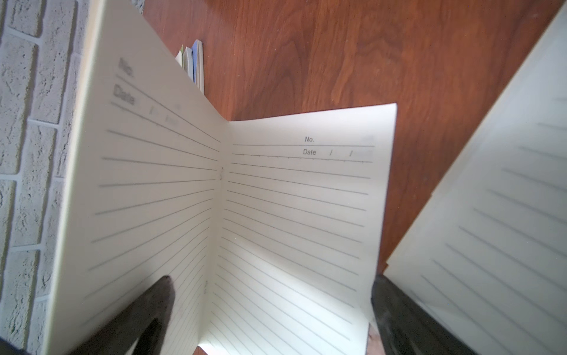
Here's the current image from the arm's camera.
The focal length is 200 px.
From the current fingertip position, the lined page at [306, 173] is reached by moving 0.020 metres right, 0.030 metres up and 0.055 metres forward.
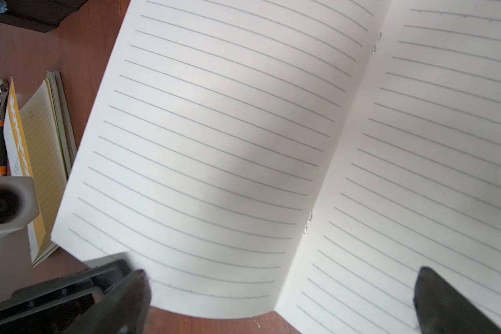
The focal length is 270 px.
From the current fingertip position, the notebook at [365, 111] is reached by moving 0.047 metres right, 0.029 metres up and 0.082 metres forward.
